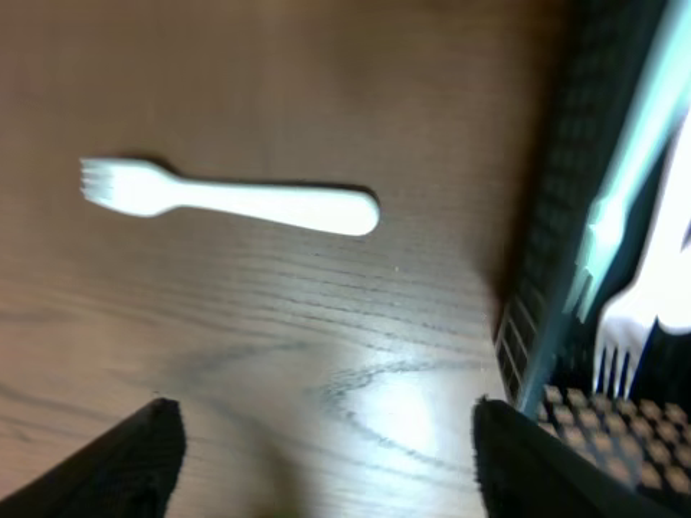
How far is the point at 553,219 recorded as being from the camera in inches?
7.97

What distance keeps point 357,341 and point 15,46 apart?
9.29 inches

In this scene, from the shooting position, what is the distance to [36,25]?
22.4 cm

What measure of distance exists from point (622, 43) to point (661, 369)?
0.178m

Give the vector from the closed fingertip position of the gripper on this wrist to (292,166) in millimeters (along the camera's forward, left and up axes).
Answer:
(143, 21, 81)

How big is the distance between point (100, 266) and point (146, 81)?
107 millimetres

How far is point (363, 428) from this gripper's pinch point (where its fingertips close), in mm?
198

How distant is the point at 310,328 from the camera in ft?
0.865

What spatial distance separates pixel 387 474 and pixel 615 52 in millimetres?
248

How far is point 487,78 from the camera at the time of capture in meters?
0.221

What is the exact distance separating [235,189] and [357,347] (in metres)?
0.110

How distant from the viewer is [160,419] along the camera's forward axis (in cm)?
8.3

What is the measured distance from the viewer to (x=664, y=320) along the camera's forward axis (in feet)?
0.802

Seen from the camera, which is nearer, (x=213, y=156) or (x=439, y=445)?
(x=213, y=156)

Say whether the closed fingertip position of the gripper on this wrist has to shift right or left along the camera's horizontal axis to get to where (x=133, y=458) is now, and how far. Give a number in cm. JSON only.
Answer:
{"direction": "left", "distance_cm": 2.8}

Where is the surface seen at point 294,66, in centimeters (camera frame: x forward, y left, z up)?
(22.4, 2.5, 9.3)

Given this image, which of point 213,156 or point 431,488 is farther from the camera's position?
point 431,488

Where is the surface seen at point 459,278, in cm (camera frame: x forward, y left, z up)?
(25.0, -6.0, -1.0)

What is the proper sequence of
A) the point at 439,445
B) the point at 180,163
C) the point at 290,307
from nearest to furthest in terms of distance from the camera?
the point at 180,163, the point at 290,307, the point at 439,445

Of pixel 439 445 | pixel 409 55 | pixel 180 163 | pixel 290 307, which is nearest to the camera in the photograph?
pixel 409 55

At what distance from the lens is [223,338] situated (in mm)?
269

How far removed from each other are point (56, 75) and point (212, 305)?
0.473 ft

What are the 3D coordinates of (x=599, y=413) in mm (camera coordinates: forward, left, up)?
(235, -125, -76)

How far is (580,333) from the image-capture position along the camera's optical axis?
249 mm

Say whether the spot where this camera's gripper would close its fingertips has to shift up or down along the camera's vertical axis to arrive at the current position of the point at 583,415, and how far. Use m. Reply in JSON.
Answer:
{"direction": "down", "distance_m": 0.043}

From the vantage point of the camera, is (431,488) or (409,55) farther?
(431,488)

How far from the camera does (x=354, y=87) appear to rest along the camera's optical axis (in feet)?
0.739
